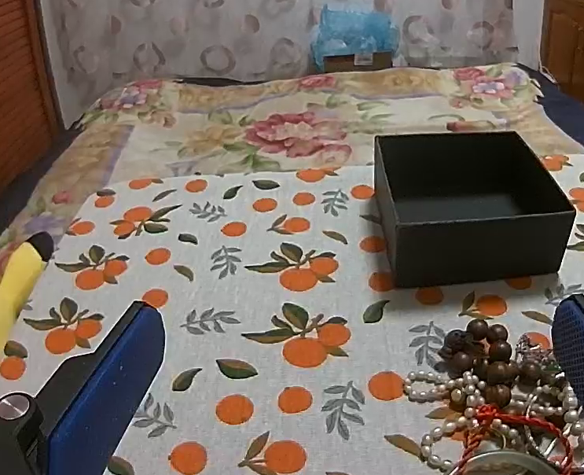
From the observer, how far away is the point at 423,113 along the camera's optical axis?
1274mm

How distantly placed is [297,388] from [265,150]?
3.020 feet

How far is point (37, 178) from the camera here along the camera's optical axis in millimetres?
968

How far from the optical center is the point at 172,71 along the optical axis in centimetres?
213.0

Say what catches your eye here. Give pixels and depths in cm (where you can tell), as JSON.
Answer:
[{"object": "jewelry", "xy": [518, 427], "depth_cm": 22.6}, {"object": "box", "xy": [471, 207]}]

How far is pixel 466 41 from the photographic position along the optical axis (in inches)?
80.00

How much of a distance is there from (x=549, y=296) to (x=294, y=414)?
0.191 m

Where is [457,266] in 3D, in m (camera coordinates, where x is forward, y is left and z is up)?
(0.315, -0.111, -0.021)

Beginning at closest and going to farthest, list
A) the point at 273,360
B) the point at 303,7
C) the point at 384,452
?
1. the point at 384,452
2. the point at 273,360
3. the point at 303,7

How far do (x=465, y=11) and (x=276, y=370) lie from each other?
7.105 ft

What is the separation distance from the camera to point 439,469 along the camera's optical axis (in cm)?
22.1

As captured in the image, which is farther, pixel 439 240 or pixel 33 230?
pixel 33 230

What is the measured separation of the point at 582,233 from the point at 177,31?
205.9 centimetres

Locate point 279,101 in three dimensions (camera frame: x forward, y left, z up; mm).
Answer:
(1387, 41, 396)

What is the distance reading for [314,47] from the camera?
2.068 m

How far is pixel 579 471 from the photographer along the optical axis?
19.3 centimetres

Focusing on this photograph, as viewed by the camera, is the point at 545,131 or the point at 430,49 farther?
the point at 430,49

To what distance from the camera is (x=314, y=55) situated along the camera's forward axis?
2.055 m
